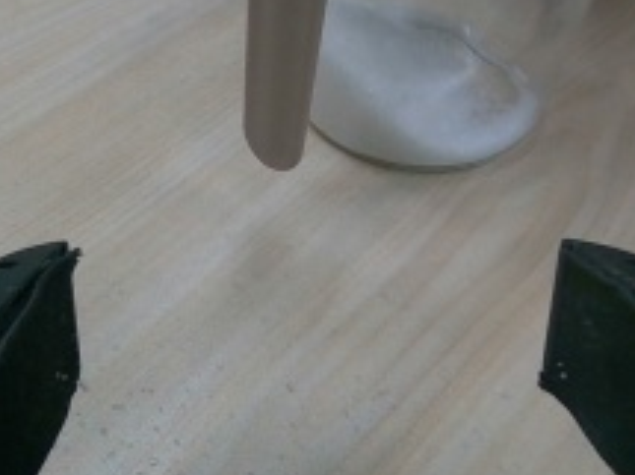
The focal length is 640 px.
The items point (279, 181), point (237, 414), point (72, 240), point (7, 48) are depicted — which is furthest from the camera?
point (7, 48)

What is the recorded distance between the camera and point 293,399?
145 millimetres

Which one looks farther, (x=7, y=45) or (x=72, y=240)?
(x=7, y=45)

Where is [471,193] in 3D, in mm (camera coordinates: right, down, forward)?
(44, -13, 190)

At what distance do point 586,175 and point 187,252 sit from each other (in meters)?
0.12

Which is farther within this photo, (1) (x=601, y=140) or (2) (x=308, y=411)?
(1) (x=601, y=140)

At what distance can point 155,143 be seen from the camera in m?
0.19

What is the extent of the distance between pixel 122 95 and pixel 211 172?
0.04m

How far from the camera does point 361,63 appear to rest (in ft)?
0.65

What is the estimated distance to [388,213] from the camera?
18.2 centimetres

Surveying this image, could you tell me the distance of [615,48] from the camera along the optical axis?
0.24 meters

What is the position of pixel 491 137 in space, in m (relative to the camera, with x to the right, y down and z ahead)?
(0.052, -0.031, 0.199)

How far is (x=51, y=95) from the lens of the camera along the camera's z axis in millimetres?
197

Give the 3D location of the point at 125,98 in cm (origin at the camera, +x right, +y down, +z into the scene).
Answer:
(-6.1, -4.4, 19.9)

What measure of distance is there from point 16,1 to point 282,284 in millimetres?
154

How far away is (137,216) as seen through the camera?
0.17 metres

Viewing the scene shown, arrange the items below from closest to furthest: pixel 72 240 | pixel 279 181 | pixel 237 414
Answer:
pixel 237 414
pixel 72 240
pixel 279 181

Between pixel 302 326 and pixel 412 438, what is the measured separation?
3.6cm

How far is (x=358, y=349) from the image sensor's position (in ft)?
0.51

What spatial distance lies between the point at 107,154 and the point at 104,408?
0.08 metres

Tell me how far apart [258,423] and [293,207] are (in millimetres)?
63

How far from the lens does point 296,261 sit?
0.555 feet

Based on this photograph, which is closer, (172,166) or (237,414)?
(237,414)
